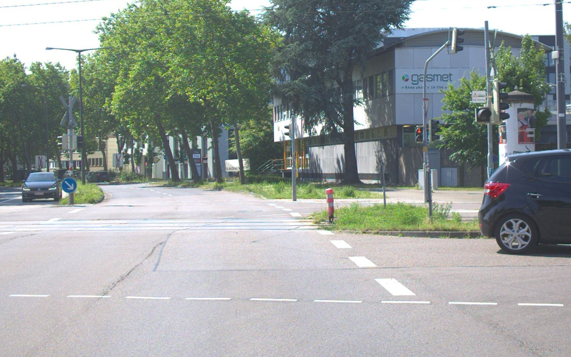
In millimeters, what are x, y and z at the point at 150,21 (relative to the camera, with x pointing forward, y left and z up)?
(74529, 9308, 10727)

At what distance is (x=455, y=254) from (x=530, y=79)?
3869 cm

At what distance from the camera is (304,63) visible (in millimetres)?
64997

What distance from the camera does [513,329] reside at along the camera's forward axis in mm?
9584

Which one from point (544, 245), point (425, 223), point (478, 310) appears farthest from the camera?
point (425, 223)

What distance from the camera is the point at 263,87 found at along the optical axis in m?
68.1

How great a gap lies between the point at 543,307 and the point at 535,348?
2.33 metres

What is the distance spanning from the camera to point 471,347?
881 centimetres

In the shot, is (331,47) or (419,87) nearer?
(419,87)

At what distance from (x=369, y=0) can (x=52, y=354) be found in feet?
188

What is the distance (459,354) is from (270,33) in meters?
55.4

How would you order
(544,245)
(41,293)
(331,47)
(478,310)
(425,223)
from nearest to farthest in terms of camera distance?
1. (478,310)
2. (41,293)
3. (544,245)
4. (425,223)
5. (331,47)

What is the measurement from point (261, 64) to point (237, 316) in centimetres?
5524

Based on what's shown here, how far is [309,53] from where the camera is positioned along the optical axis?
6541 cm

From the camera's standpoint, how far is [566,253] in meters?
16.7

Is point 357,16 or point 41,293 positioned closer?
point 41,293

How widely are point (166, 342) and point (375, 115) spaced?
6502cm

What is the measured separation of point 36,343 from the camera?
903cm

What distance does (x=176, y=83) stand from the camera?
71.5 m

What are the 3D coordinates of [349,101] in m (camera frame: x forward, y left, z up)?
(65.49, -3.85, 4.61)

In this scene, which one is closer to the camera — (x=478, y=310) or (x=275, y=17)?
(x=478, y=310)

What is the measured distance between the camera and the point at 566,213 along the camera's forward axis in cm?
1620

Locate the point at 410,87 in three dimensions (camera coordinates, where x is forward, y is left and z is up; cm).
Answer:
(6646, -768, 552)
